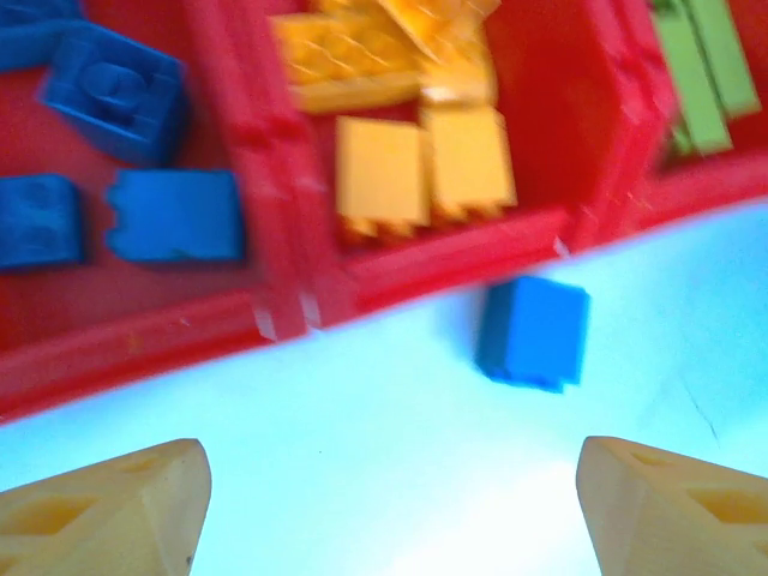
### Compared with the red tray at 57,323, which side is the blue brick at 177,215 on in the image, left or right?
right

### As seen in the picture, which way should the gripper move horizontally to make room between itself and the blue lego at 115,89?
right

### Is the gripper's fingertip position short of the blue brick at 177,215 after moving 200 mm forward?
no

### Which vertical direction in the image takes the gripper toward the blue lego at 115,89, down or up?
up

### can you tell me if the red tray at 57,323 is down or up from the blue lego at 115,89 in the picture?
down

